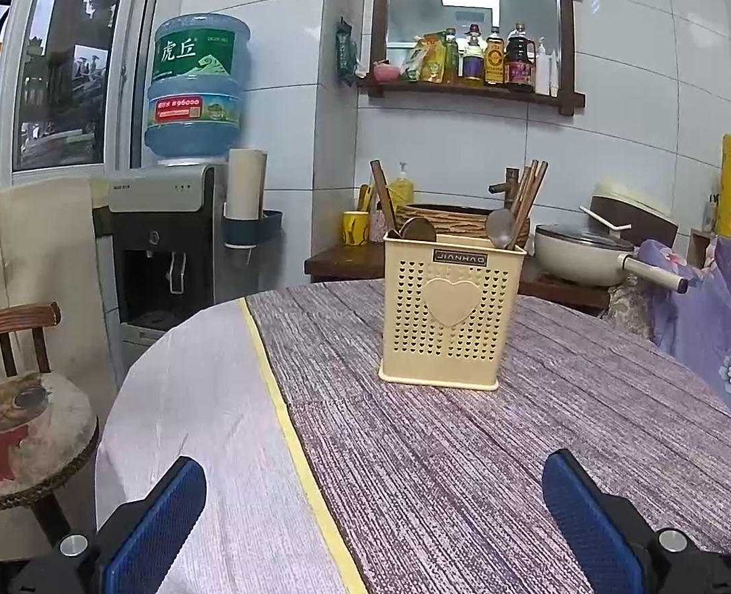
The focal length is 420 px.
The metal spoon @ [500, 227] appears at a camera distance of 16.8 in.
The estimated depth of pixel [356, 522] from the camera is 9.6 in.
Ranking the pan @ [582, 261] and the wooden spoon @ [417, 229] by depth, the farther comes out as the pan.
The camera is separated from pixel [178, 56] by 32.1 in.
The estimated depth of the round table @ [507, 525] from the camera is 9.5 in.
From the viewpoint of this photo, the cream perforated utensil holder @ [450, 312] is 16.2 in away.
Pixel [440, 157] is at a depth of 54.0 in.
